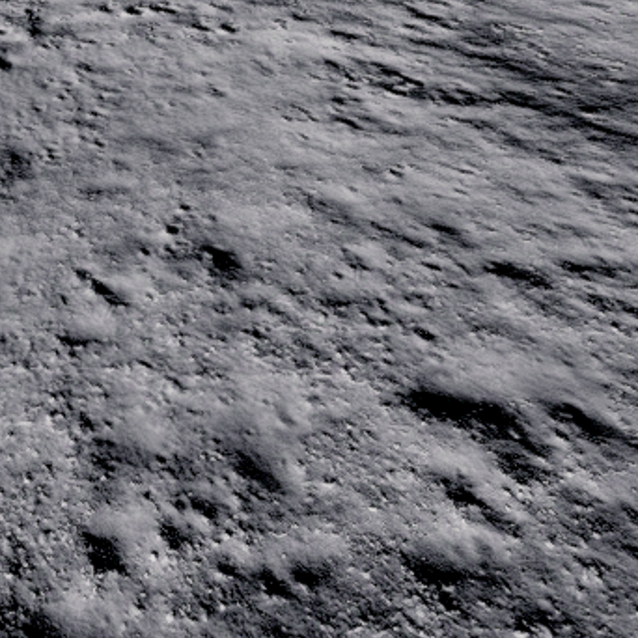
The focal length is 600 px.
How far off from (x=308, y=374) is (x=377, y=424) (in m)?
1.19

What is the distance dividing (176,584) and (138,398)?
2514 millimetres

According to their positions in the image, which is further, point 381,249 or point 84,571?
point 381,249

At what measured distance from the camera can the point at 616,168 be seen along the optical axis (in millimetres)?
12668

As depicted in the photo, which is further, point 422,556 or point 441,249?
point 441,249

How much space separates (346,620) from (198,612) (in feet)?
4.92

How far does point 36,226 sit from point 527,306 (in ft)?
29.1

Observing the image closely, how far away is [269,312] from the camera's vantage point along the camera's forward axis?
9.56 m

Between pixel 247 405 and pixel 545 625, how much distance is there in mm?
3988

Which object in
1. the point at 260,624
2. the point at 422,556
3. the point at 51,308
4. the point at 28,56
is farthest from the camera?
the point at 28,56

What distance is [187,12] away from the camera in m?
18.8

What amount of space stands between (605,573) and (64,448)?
634 cm

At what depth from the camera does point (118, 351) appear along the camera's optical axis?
351 inches

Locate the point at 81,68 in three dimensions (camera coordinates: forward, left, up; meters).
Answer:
(15.73, 6.89, 7.24)

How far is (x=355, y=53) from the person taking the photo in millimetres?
16544

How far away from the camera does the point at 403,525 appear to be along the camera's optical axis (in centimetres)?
738

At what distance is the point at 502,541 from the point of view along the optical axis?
7304 millimetres

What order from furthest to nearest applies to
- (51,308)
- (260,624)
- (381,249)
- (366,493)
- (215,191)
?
1. (215,191)
2. (381,249)
3. (51,308)
4. (366,493)
5. (260,624)

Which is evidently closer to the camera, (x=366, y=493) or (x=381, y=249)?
(x=366, y=493)

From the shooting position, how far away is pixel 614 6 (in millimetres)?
19128

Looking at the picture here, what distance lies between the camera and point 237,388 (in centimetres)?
854

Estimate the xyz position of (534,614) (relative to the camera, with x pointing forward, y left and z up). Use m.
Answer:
(6.78, -2.07, -2.84)

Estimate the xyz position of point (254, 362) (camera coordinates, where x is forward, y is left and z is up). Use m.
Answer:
(8.87, 0.98, -0.59)
